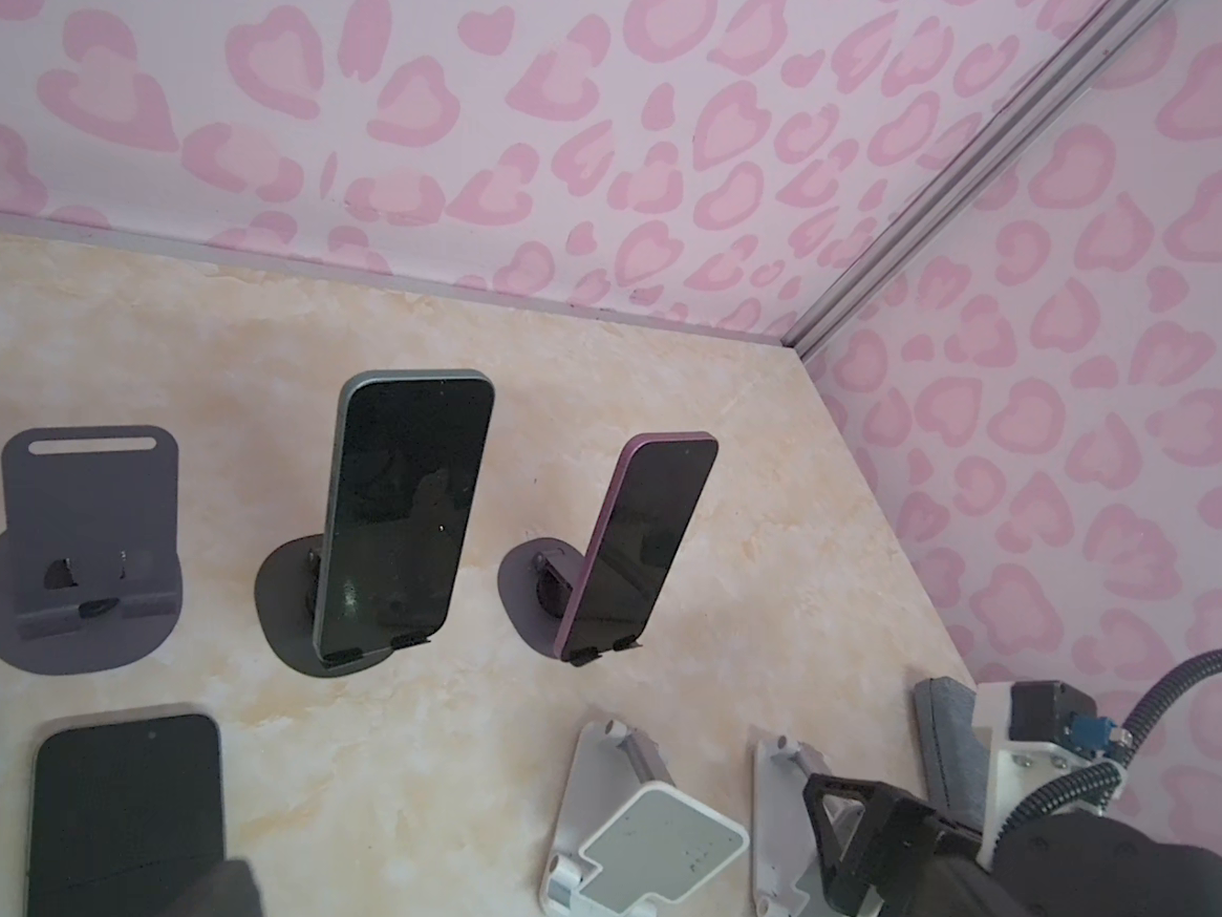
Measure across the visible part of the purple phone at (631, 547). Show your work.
Real size ~ 14.9 cm
Edge pixels: (588, 659), (677, 433)
Size in the image = sqrt((677 - 588)**2 + (659 - 433)**2) = 243 px
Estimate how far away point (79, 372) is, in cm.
39.9
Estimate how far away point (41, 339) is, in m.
0.397
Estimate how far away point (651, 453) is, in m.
0.372
